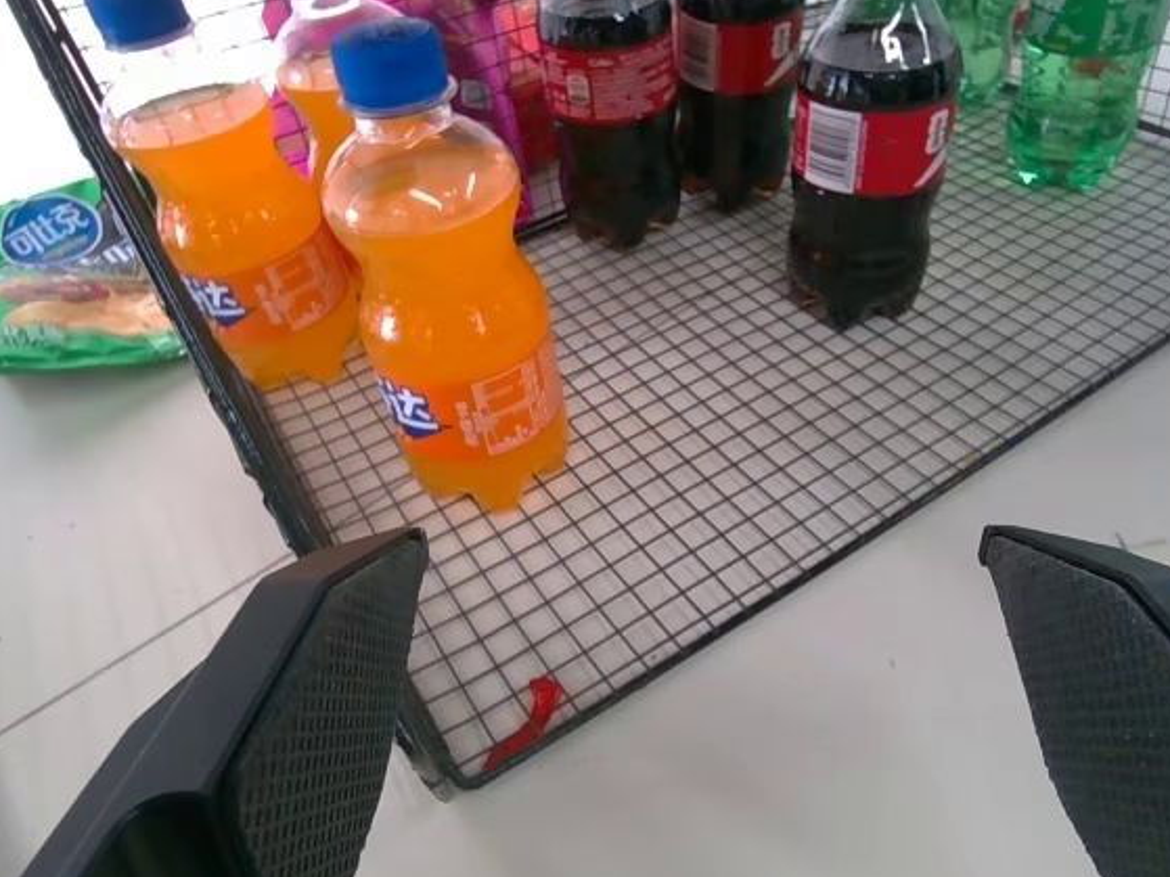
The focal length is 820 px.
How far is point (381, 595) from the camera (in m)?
0.091
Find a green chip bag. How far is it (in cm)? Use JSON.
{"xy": [55, 289], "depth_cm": 37.9}
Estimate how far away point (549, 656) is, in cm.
25.6
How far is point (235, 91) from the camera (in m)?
0.277
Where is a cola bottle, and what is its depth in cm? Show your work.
Location: (878, 76)
Edges: (795, 139), (945, 154)
Span in the image = sqrt((945 - 795)^2 + (154 - 139)^2) = 151 px
Real span: about 5.5 cm
Distance = focal length * real span / span in the image = 820 * 5.5 / 151 = 29.9 cm
